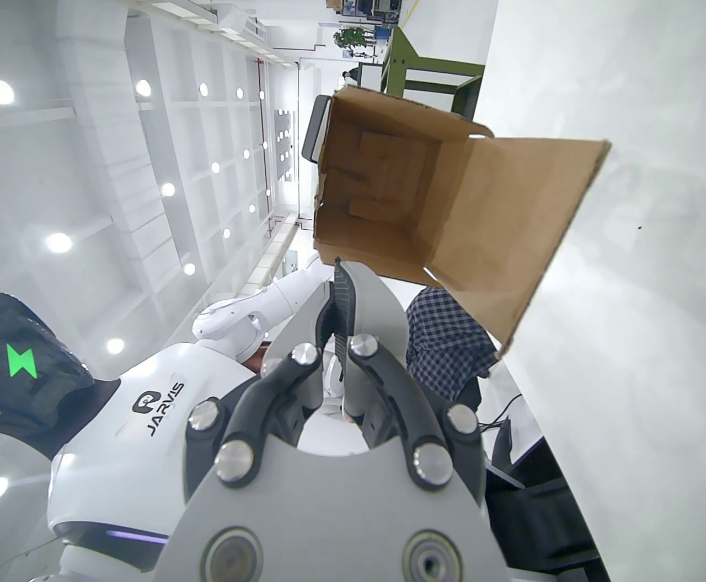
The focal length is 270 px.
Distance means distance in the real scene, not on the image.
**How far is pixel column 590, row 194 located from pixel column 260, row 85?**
Approximately 7650 mm.

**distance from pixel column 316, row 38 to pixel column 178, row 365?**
6812 mm

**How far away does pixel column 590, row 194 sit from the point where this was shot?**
It's 270 mm away.

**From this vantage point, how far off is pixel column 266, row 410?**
68 mm from the camera.

